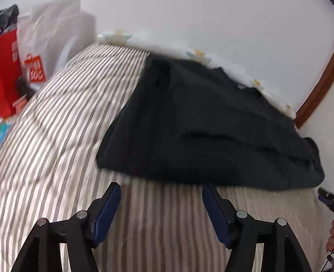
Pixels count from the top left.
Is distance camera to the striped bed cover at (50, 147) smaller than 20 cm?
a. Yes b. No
a
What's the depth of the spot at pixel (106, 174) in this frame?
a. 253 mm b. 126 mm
b
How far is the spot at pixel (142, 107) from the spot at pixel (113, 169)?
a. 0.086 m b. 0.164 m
a
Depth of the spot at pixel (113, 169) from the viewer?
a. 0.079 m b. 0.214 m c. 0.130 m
c
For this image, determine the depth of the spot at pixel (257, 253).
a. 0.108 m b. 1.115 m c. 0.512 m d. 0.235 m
a
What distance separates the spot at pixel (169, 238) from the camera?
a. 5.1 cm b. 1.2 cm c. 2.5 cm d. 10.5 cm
d
